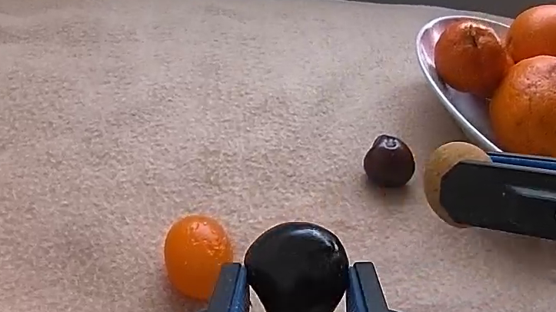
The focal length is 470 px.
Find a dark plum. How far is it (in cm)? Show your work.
Location: (297, 275)
Opposite edges: (259, 300), (342, 245)
Apparent size = sqrt((342 - 259)**2 + (300 - 245)**2) = 100 px
Actual size ~ 2.6 cm
Distance from the camera = focal length * actual size / apparent size = 470 * 2.6 / 100 = 12.2 cm
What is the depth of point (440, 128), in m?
0.26
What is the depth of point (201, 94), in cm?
23.7
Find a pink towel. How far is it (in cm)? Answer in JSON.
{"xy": [0, 137], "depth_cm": 18.5}
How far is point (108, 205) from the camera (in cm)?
17.6
